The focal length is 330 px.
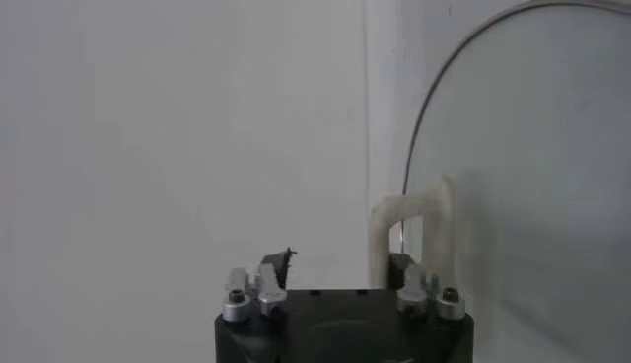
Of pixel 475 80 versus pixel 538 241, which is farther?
pixel 475 80

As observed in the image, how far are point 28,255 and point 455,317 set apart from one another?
60.8 cm

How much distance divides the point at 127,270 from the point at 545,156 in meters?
0.553

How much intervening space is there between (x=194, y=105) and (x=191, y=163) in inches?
3.69

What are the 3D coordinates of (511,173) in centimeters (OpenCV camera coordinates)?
(11.0, -0.6, 18.2)

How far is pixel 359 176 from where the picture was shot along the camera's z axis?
0.545 metres

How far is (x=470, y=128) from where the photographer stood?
0.222 m

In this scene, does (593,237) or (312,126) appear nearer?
(593,237)

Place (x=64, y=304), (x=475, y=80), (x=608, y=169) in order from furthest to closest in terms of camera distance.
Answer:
(x=64, y=304) → (x=475, y=80) → (x=608, y=169)

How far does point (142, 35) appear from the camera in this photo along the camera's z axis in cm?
51.4

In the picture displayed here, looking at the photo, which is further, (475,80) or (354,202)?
(354,202)

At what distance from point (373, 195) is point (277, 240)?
0.172 metres

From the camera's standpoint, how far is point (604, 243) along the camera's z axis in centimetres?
12.9

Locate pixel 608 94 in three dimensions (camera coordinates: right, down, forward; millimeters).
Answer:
(115, -35, 126)

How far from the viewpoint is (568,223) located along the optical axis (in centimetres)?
14.6

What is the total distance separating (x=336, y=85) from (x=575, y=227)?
0.447m

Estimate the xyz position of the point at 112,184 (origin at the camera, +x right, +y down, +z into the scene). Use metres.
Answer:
(-0.319, 0.003, 0.503)

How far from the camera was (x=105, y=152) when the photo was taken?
0.504 metres

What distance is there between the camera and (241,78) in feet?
1.735

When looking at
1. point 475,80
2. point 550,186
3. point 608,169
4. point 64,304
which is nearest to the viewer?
point 608,169

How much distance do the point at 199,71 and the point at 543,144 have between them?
499 millimetres

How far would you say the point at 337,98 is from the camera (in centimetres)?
54.3

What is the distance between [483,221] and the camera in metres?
0.210
